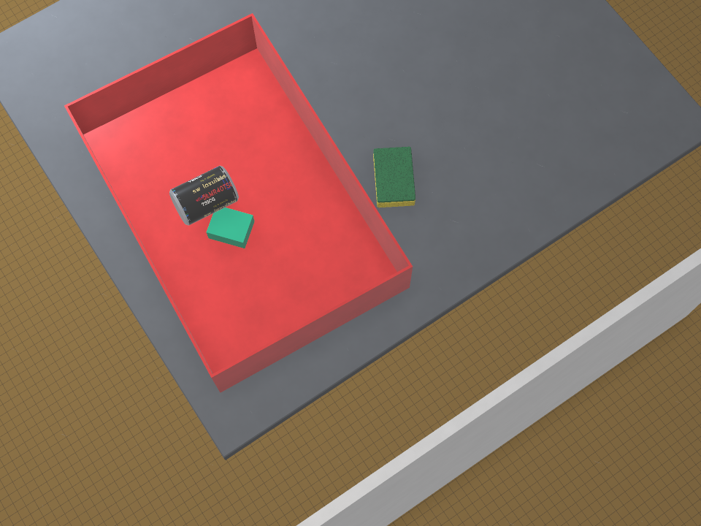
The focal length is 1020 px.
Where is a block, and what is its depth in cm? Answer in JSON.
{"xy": [231, 227], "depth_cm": 192.1}
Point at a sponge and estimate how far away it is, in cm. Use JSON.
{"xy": [393, 177], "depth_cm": 195.8}
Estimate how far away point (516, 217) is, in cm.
196.2
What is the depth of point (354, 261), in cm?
193.0
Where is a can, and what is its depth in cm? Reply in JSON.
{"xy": [204, 195], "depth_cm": 186.7}
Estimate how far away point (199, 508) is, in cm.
248.3
